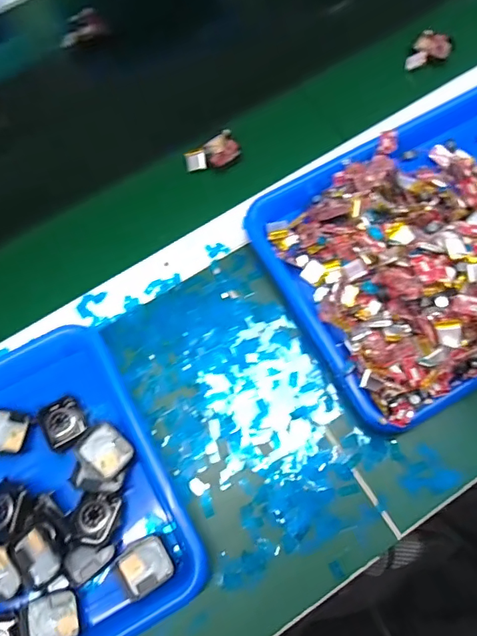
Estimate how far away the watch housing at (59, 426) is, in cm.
38.3
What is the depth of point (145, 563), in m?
0.352
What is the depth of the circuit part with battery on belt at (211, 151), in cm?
46.7
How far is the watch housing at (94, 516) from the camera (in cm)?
35.8
